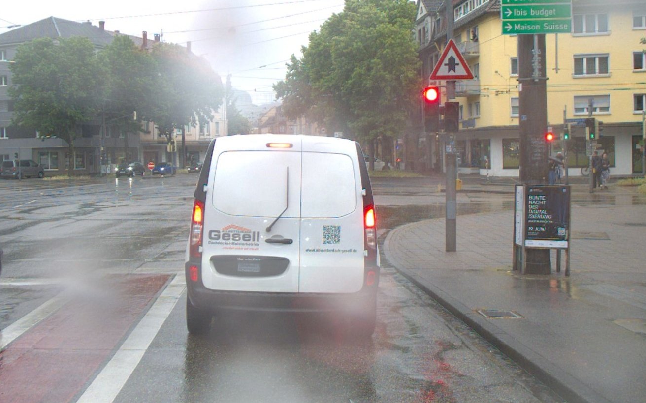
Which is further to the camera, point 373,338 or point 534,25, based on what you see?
point 534,25

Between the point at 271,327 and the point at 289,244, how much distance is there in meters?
0.68

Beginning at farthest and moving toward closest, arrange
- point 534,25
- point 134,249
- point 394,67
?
point 394,67, point 534,25, point 134,249

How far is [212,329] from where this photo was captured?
6.71 meters

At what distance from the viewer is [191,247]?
689 cm

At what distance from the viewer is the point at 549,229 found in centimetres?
1174

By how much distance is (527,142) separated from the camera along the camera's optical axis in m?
11.8

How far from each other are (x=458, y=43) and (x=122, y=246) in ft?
31.5

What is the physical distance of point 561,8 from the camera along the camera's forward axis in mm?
11558

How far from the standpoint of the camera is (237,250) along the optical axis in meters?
6.85

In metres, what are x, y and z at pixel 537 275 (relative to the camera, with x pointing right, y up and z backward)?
(3.09, -1.01, -11.68)

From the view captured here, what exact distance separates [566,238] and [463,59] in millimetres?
4395

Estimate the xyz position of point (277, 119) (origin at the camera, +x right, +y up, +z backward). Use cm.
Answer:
(-39, 68, -688)

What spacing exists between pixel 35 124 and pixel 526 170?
7201 centimetres

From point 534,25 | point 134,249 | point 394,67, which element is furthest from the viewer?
point 394,67

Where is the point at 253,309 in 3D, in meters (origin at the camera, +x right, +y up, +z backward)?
(-0.59, -0.88, -6.80)

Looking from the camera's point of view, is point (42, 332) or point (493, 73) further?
point (493, 73)

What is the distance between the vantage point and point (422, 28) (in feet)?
39.4

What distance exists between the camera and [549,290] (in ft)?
38.5

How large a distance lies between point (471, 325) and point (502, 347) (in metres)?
1.05

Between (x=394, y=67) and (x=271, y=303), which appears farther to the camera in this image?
(x=394, y=67)

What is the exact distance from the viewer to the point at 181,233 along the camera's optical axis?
267 inches

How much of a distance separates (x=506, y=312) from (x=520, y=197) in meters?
4.31
